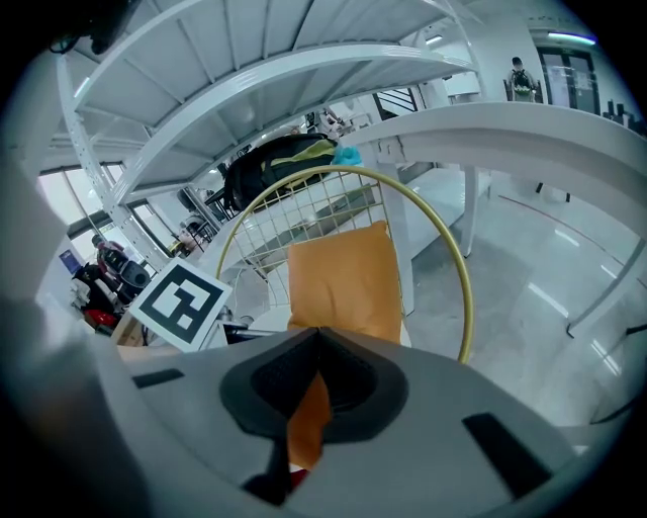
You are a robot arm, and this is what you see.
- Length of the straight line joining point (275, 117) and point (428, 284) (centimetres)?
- 123.5 centimetres
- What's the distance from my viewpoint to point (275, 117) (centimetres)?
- 66.2 centimetres
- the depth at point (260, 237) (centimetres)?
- 41.0 centimetres
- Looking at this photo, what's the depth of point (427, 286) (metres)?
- 0.700 metres
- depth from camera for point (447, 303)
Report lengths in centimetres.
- 60.1 centimetres
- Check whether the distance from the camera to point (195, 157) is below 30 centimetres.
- no
